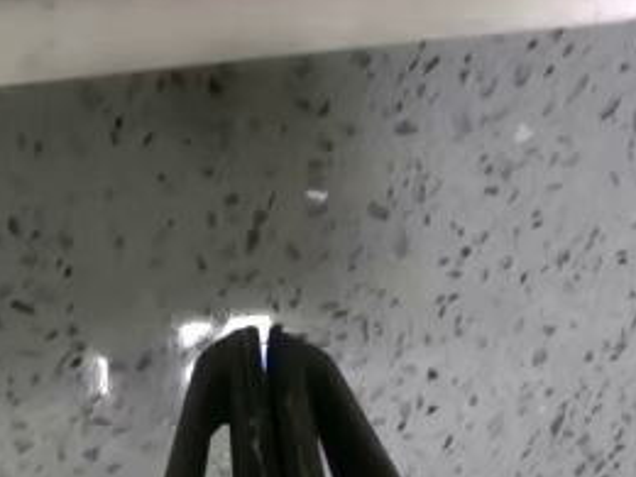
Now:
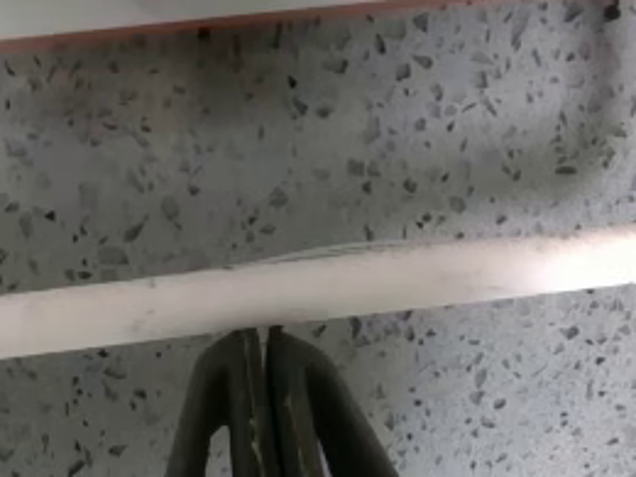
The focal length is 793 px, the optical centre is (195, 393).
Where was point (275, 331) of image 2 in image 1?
on the gripper
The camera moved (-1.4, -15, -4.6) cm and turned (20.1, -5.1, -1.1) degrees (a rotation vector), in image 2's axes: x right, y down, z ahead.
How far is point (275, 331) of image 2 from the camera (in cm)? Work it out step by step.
Match in image 1: it moves with the camera, so can't triangulate
Estimated depth ≈ 11.7 cm
